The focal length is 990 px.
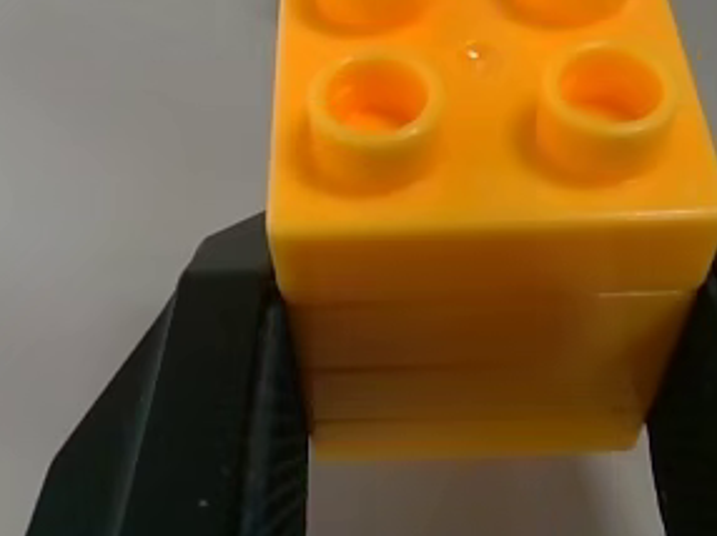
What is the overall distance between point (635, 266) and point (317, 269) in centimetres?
2.4

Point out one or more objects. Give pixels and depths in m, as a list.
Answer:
- orange-yellow cube (490, 184): 0.073 m

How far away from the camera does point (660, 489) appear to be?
90 mm

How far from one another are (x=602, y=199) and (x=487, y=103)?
0.012 m

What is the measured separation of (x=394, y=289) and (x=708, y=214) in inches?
0.94

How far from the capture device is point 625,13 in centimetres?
8.2

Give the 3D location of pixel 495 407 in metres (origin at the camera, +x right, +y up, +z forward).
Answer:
(0.012, -0.012, 0.090)

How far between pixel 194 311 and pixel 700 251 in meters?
0.038

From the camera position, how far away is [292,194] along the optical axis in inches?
2.90

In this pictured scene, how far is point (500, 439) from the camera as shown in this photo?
95 millimetres

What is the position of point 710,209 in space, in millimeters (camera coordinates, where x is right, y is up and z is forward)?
(25, 4, 71)

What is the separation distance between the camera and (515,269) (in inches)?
2.93

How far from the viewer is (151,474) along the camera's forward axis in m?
0.064

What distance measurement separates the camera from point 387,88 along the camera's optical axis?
7.6 cm

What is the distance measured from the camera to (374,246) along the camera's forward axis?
0.073m
